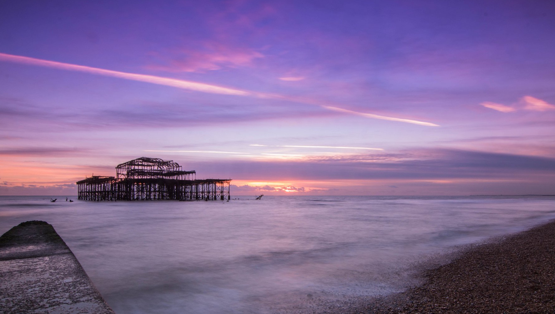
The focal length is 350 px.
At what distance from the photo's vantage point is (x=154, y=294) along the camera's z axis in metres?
6.70

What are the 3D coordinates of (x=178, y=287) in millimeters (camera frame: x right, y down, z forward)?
(-2027, 2673, 7251)

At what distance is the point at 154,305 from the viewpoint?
604 cm

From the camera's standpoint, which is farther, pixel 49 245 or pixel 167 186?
pixel 167 186

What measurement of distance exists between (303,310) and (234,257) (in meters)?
5.36

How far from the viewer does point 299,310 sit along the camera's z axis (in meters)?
5.40

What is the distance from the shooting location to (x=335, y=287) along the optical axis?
264 inches

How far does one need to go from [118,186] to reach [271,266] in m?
64.6

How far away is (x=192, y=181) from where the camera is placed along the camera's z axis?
62.4 metres

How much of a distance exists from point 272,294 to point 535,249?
262 inches

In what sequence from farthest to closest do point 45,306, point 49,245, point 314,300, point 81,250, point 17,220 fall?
point 17,220 > point 81,250 > point 49,245 > point 314,300 > point 45,306

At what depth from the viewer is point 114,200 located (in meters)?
68.6

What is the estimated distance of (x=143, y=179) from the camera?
58.1 m

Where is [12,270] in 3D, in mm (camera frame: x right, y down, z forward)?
(-4015, 1728, 5403)

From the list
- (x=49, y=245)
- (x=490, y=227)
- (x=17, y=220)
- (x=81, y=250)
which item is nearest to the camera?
(x=49, y=245)

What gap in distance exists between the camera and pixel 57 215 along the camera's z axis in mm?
29121

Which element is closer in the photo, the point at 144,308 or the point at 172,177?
the point at 144,308

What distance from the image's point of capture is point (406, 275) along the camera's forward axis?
7.45 metres

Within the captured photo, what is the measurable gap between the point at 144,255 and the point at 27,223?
5.03 m

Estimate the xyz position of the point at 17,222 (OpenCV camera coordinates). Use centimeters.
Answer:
(-1680, 422, 2307)

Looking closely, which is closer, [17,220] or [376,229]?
[376,229]

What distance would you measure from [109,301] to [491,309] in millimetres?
5966

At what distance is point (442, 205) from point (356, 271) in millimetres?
45867
